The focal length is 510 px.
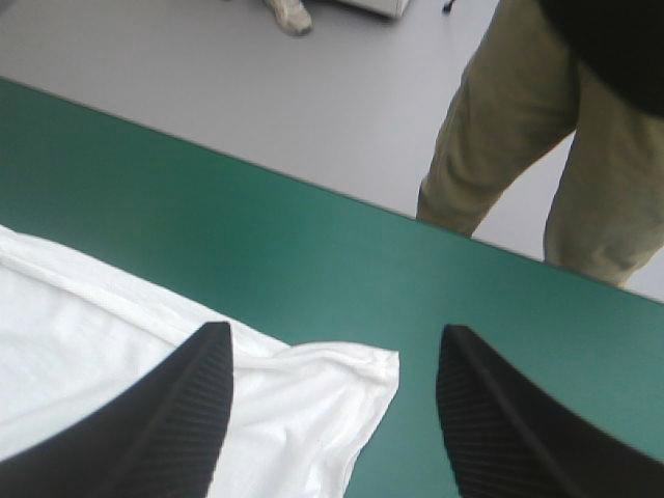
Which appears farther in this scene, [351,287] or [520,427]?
[351,287]

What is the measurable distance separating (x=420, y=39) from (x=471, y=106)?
1159 mm

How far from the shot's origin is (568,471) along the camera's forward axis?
6.5cm

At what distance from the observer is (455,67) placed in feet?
5.519

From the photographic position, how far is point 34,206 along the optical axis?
50.9 cm

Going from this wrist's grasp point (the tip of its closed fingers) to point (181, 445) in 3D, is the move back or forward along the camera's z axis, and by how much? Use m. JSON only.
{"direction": "back", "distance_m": 0.037}

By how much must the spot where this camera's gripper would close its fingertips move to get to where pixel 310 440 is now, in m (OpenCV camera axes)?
(-0.017, 0.132, 0.271)

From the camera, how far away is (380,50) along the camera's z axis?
1720 mm

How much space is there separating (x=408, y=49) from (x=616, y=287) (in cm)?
140.4

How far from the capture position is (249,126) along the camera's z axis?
1541 millimetres

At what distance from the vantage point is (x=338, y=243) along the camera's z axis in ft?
1.626

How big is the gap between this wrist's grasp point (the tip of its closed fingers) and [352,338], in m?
0.333

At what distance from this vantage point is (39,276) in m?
0.452

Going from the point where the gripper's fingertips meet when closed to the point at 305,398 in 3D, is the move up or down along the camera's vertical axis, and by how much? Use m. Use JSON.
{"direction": "down", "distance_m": 0.108}

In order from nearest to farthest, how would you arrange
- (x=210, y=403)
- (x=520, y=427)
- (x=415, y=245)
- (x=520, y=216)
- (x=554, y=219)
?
(x=520, y=427), (x=210, y=403), (x=415, y=245), (x=554, y=219), (x=520, y=216)

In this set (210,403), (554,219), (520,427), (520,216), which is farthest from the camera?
(520,216)

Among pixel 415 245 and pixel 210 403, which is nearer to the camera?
pixel 210 403

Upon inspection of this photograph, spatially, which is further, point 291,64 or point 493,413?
point 291,64

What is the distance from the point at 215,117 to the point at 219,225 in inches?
44.39

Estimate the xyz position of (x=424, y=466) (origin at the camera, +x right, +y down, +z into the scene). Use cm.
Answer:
(7.3, 18.7, 39.9)

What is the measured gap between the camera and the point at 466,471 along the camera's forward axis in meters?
0.102

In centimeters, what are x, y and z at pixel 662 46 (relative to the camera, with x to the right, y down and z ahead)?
(27.4, -14.8, 42.6)

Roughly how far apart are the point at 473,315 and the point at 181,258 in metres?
0.275

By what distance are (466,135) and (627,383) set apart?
402 millimetres

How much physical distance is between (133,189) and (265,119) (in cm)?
107.3

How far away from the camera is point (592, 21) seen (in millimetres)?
467

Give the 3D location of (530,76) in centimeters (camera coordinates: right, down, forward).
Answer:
(22.7, -16.9, 58.7)
